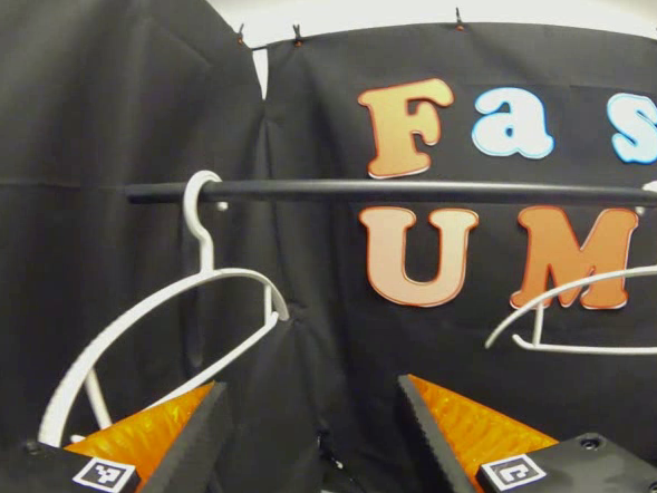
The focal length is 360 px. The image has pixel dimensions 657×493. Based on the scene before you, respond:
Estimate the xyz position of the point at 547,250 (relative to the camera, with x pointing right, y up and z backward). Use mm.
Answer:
(609, -23, -863)

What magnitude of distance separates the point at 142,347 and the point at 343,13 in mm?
1358

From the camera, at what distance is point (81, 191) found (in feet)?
1.545

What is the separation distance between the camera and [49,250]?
0.412 meters

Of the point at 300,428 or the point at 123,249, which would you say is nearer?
the point at 123,249

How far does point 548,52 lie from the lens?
831 mm

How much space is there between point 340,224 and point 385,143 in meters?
0.318

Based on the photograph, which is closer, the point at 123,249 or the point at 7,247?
the point at 7,247

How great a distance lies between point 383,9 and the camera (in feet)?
3.329

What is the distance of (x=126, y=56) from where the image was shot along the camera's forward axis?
1.689 feet

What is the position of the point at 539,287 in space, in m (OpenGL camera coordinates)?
(0.593, -0.139, -0.876)

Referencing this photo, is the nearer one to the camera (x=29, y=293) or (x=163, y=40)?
(x=29, y=293)

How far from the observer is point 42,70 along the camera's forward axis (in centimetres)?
34.5

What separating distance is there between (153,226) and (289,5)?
118.9cm

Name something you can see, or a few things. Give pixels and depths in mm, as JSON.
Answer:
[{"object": "black rail", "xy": [445, 193], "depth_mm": 267}]

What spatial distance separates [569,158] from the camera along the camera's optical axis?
0.833 m

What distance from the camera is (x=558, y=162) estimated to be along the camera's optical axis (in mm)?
846

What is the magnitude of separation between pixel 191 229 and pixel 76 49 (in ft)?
1.616
